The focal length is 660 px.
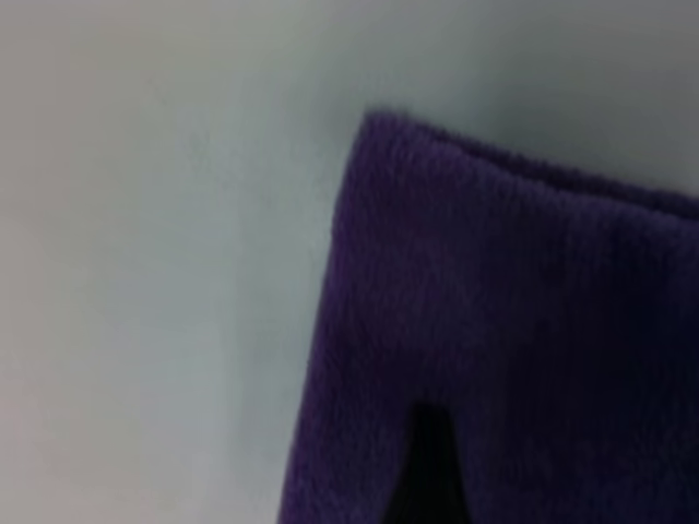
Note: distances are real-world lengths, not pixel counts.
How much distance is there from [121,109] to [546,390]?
0.370ft

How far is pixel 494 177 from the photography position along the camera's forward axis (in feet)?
0.48

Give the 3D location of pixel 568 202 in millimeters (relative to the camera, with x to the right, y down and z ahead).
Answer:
(49, -14, 145)

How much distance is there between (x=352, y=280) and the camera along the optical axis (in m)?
0.15

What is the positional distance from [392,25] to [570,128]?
4.6 centimetres

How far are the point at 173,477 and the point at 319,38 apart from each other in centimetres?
10.6

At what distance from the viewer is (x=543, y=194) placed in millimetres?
145

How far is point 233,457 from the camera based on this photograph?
15.6 cm

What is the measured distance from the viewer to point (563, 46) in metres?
0.15

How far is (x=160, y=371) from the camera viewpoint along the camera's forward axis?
0.507 feet

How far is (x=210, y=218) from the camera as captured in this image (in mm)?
152

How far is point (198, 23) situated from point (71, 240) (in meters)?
0.06

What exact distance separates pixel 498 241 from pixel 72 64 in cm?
10.2

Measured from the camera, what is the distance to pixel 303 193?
151 mm

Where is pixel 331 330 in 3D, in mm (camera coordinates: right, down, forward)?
(-3, 14, 150)

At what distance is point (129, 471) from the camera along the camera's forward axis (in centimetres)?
15.6

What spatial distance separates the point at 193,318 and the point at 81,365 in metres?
0.03

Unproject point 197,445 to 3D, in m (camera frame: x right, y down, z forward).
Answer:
(-0.034, 0.042, 0.156)
